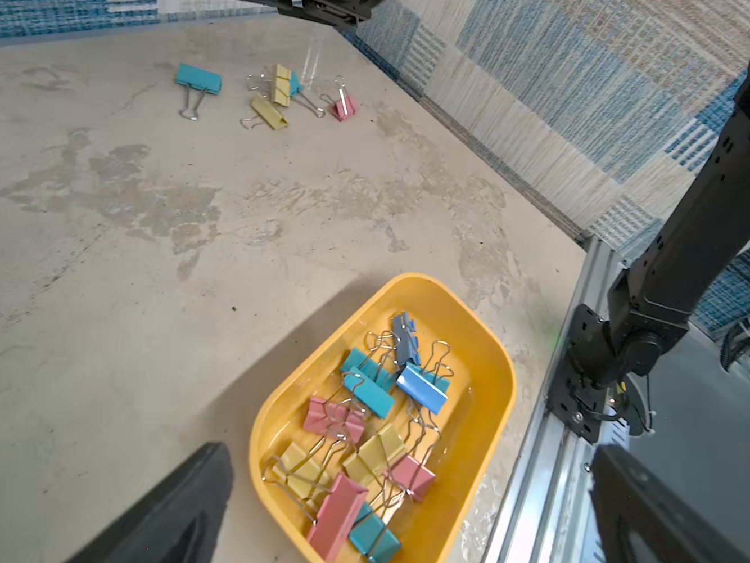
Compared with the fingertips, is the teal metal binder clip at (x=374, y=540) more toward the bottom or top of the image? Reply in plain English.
The teal metal binder clip at (x=374, y=540) is closer to the bottom edge than the fingertips.

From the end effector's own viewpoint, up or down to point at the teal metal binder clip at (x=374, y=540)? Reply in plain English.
Nudge it down.

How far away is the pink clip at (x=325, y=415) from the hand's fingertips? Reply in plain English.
Estimated at 25.8 centimetres.

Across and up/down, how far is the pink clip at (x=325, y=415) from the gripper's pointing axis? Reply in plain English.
The sideways and vertical offset from the gripper's axis to the pink clip at (x=325, y=415) is 7.7 centimetres left and 18.1 centimetres down.

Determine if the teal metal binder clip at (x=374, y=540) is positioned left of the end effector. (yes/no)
Yes

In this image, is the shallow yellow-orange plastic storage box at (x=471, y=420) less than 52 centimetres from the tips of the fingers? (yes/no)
Yes

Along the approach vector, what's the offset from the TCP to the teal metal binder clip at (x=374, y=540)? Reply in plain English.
It's 10.1 centimetres.

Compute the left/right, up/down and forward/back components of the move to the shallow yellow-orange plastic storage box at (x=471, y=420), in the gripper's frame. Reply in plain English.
Shift 5.7 centimetres right, 22.8 centimetres down and 20.2 centimetres forward.

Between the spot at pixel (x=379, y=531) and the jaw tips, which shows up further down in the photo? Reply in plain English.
In the photo, the spot at pixel (x=379, y=531) appears further down.

